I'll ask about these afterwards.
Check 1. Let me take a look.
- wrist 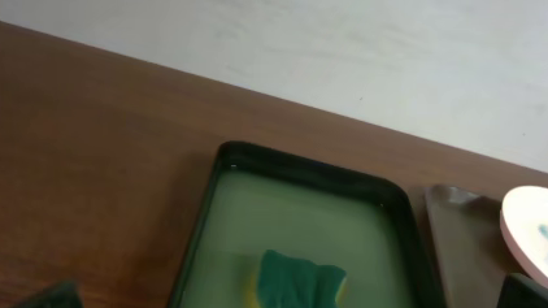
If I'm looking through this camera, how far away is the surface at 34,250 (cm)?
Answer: 29.2 centimeters.
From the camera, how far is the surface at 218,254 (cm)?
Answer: 31.9 centimeters.
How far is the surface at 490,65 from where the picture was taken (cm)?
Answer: 58.6 centimeters.
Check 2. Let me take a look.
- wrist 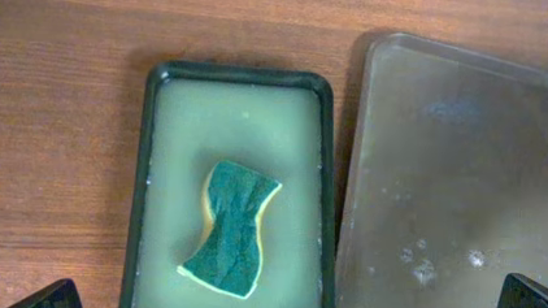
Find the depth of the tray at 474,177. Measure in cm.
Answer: 47.3 centimeters.
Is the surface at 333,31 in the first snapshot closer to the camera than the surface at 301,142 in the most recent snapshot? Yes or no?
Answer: No.
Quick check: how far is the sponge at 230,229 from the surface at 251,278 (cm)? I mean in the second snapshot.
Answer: 4.9 centimeters.
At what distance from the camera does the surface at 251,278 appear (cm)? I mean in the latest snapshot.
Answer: 38.7 centimeters.
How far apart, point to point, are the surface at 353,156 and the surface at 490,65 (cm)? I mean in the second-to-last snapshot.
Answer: 24.9 centimeters.
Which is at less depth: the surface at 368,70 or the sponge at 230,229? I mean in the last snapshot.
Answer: The sponge at 230,229.
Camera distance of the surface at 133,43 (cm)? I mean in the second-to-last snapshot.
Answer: 59.9 centimeters.
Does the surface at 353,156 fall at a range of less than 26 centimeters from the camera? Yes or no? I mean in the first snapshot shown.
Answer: No.
